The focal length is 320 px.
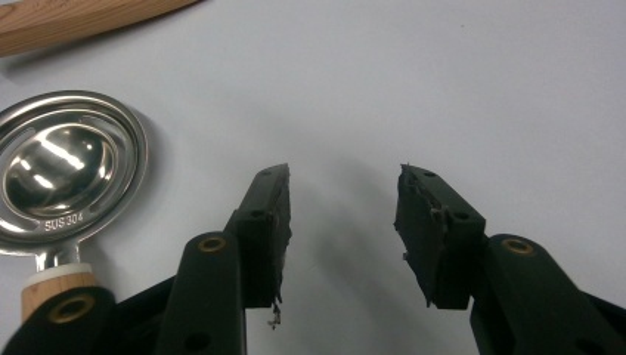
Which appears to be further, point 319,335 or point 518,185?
point 518,185

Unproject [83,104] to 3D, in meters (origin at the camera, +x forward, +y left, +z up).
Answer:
(0.146, 0.105, 0.033)

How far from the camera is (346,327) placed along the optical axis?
0.12m

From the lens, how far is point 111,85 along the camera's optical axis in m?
0.17

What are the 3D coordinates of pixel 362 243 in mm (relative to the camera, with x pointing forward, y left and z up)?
(139, -22, -29)

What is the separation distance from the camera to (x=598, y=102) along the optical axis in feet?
0.58

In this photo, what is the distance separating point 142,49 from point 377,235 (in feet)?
0.53

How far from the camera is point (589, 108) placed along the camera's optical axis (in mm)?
175

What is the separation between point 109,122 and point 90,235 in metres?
0.05

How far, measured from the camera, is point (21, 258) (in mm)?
129

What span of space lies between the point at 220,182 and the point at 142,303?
0.09 meters

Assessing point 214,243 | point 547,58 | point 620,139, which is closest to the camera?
point 214,243

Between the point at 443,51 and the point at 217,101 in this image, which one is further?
the point at 443,51

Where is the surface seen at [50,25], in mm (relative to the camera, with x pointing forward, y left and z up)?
(153, 126, 72)

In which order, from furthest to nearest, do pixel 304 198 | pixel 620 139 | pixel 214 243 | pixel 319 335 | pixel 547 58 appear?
pixel 547 58
pixel 620 139
pixel 304 198
pixel 319 335
pixel 214 243

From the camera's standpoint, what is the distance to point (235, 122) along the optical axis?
0.526 feet

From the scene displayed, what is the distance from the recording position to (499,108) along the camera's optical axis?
0.565 ft

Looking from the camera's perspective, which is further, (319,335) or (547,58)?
(547,58)

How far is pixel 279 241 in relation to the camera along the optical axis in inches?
3.17

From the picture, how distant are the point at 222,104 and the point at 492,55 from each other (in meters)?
0.16

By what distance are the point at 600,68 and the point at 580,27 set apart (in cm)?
3.3

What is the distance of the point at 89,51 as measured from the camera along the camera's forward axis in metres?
0.17

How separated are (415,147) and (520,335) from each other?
0.12 m
